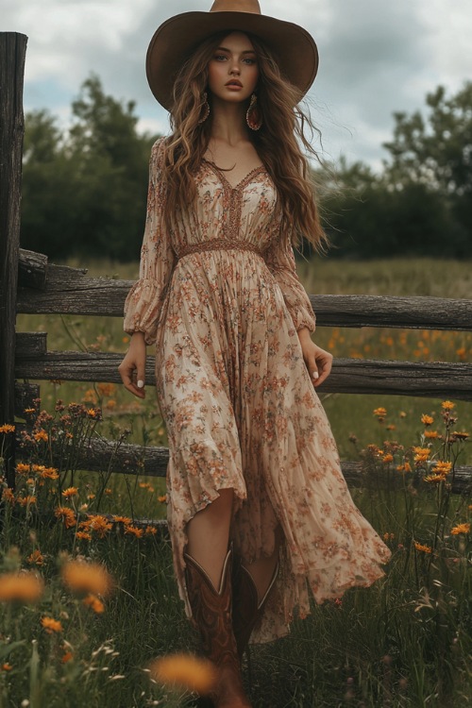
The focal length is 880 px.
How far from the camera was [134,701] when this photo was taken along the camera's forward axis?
2377mm

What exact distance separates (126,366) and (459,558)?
1251mm

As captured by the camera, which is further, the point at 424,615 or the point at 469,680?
the point at 424,615

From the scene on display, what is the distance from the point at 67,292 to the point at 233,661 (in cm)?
207

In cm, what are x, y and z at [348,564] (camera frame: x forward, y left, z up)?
(289, -37, -69)

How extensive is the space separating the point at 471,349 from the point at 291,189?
11.5 feet

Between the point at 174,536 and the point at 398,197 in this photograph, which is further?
the point at 398,197

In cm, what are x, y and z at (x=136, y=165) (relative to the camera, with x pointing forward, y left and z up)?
(3684, 416, 787)

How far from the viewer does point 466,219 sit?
4372 centimetres

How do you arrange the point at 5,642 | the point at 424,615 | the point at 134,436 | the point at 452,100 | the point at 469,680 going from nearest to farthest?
the point at 5,642 < the point at 469,680 < the point at 424,615 < the point at 134,436 < the point at 452,100

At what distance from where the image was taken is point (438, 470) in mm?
3035

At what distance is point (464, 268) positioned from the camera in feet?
41.9

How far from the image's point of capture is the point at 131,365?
2967 millimetres

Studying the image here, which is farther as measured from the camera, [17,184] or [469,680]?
[17,184]

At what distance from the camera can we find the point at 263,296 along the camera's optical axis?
118 inches

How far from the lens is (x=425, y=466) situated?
3.25 m

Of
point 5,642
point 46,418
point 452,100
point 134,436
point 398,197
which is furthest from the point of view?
point 452,100

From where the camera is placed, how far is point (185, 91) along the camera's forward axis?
307 cm

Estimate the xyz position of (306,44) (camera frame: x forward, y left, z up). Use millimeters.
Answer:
(3197, -255, 1121)

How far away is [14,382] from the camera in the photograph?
3.99 metres

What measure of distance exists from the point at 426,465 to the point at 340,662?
0.78 m

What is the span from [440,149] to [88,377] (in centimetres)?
4959

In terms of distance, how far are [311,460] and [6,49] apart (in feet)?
7.22
